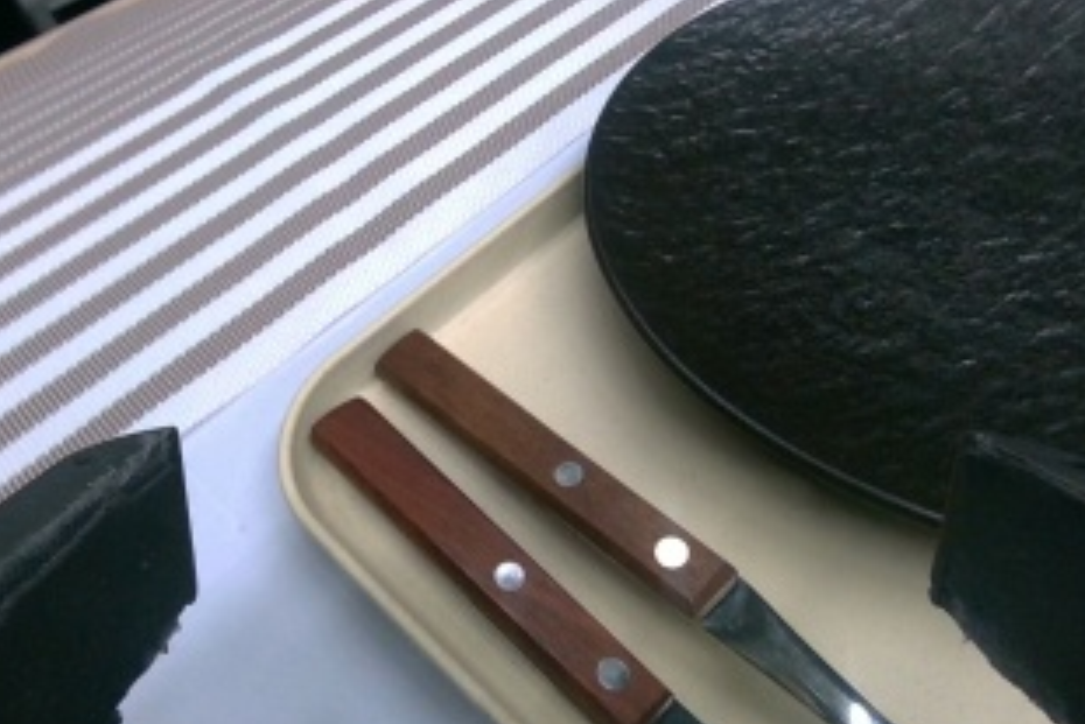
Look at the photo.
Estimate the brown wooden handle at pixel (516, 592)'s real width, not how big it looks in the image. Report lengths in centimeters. around 1.3 cm
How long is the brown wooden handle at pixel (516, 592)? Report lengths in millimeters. around 97 mm
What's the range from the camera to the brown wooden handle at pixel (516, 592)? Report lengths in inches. around 5.9 in
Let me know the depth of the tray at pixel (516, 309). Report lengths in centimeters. around 20.9 cm
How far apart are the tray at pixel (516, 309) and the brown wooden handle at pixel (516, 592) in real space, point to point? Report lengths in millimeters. around 87 mm
